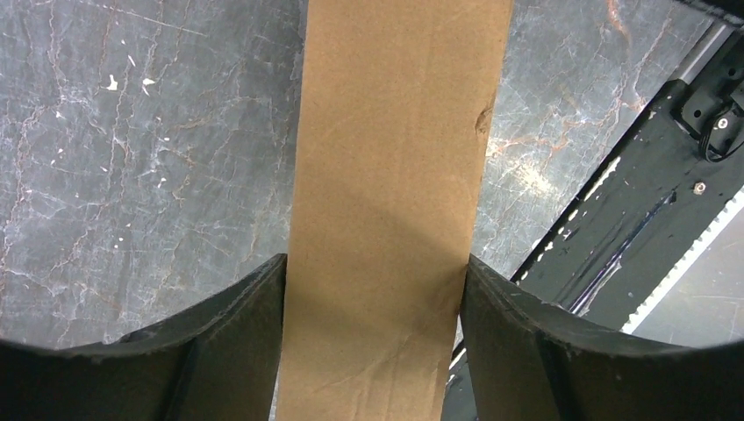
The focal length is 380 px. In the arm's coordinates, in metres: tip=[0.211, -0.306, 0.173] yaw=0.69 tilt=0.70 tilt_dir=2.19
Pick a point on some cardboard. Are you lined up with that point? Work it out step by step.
Cardboard: at (401, 69)
Going straight down, the gripper lands at: (373, 258)
Error right in the picture ≈ 0.008 m
Error up in the picture ≈ 0.066 m
Picture right, in the arm's axes = (cos(yaw), sin(yaw)) = (cos(0.69), sin(0.69)) = (0.771, 0.637)
Picture up, in the arm's axes = (-sin(yaw), cos(yaw)) = (-0.637, 0.771)
Move = error right × picture right + error up × picture up = 0.008 × (0.771, 0.637) + 0.066 × (-0.637, 0.771) = (-0.036, 0.056) m
New position = tip + move = (0.211, -0.306) + (-0.036, 0.056) = (0.175, -0.250) m
Length of the move = √((-0.036)² + 0.056²) = 0.067 m
Lined up (within 0.02 m)? 0.067 ≥ 0.02, so no
